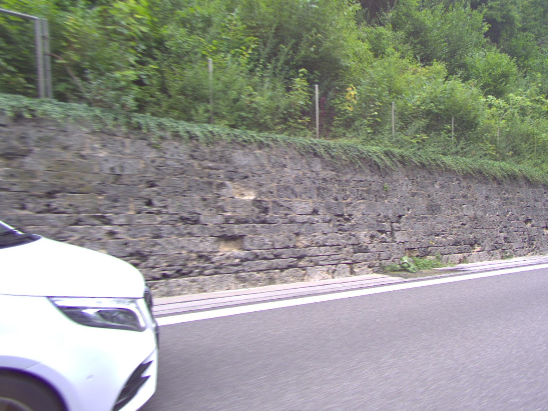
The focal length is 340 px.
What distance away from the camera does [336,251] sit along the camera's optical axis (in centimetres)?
704

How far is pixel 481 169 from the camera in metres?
10.3

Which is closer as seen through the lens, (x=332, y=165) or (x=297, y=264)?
(x=297, y=264)

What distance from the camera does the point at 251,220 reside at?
21.1 feet

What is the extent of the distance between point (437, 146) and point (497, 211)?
3.12 metres

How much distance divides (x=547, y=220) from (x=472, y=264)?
571 centimetres

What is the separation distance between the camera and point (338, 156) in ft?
25.5

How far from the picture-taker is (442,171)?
946 centimetres

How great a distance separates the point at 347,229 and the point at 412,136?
381cm

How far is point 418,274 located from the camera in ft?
23.4

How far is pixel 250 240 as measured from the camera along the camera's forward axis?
6.25 meters

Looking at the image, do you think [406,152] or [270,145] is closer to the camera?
[270,145]

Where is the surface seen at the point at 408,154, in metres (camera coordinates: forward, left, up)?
(8.81, -3.61, 1.30)

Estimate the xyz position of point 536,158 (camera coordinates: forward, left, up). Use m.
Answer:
(12.40, -10.16, 1.75)

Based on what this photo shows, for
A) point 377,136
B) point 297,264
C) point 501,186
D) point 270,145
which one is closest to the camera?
point 297,264

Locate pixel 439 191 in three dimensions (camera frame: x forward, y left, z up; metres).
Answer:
(9.13, -4.62, 0.37)

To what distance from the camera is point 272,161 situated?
22.8 ft

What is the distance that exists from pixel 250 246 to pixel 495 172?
8874mm

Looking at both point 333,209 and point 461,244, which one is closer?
point 333,209

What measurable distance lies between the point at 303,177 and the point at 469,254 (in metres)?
5.59

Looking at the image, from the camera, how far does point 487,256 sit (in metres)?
9.47

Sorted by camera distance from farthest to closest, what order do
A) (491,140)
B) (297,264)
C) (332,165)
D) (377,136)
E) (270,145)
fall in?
(491,140)
(377,136)
(332,165)
(270,145)
(297,264)

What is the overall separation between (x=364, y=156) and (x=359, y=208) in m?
1.35
